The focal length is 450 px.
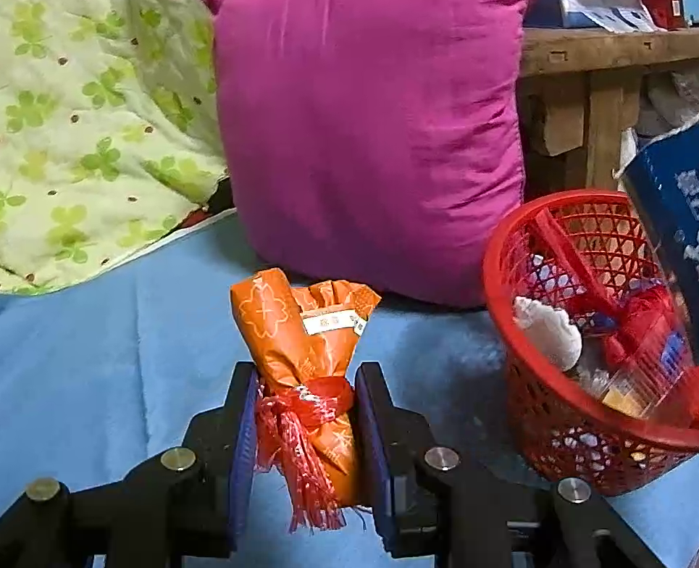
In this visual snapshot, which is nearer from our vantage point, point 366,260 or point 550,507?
point 550,507

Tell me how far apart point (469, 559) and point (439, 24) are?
32.9 centimetres

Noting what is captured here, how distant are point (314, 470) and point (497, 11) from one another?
1.050ft

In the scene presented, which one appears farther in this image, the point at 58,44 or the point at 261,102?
the point at 58,44

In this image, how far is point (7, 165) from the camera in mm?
734

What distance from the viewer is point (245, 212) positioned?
1.714ft

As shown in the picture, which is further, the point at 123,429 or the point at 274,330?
the point at 123,429

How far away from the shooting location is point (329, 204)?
40.8 centimetres

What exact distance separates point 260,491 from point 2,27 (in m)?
1.056

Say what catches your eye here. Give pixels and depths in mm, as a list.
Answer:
- red basket (542, 416): 243 mm
- green clover quilt (50, 39): 705 mm
- magenta pillow (376, 104): 334 mm
- blue sheet (72, 394): 438 mm
- white crumpled wad (546, 332): 263 mm
- orange wrapped packet (307, 365): 112 mm

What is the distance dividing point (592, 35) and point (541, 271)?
0.999ft

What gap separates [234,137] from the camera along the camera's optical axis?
0.452 metres

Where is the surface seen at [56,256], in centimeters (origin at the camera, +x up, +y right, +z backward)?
(5.0, -58.2, -75.0)

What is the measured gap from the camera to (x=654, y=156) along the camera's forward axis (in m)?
0.143

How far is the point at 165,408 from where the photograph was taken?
392mm

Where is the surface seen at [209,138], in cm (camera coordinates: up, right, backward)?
(29.6, -28.2, -84.1)

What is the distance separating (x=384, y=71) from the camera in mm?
320

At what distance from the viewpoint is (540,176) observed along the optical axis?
0.561m
